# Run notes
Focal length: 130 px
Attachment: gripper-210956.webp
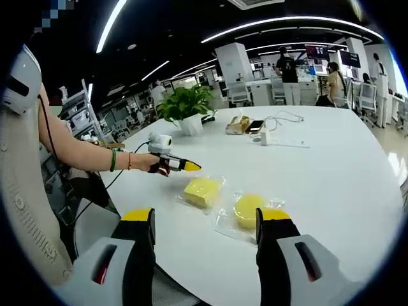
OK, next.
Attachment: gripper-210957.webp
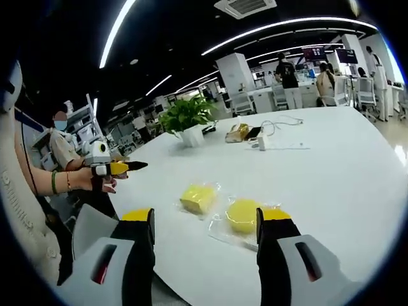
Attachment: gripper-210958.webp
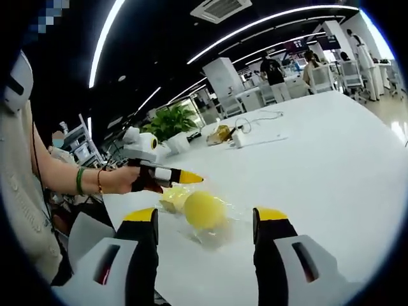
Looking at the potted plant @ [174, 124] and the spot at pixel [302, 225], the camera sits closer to the spot at pixel [302, 225].
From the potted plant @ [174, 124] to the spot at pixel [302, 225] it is 85 cm.
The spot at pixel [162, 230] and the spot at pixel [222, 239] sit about 19 cm from each other.
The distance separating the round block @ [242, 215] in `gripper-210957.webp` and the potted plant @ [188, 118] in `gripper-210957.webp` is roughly 68 cm.
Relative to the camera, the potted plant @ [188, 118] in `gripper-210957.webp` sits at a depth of 82 cm.
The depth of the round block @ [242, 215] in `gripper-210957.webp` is 26 cm.
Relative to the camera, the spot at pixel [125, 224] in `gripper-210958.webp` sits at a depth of 7 cm.
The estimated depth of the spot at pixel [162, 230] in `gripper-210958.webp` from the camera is 32 cm.
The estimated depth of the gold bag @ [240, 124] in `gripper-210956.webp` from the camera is 67 cm.
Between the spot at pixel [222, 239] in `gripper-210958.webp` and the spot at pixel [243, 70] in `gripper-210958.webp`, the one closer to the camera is the spot at pixel [222, 239] in `gripper-210958.webp`.
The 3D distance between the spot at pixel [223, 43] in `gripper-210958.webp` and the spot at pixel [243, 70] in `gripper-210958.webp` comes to 178 cm.
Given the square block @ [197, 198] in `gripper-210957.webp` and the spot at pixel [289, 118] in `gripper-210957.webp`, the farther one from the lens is the spot at pixel [289, 118] in `gripper-210957.webp`.
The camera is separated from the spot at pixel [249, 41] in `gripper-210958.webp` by 397 cm.
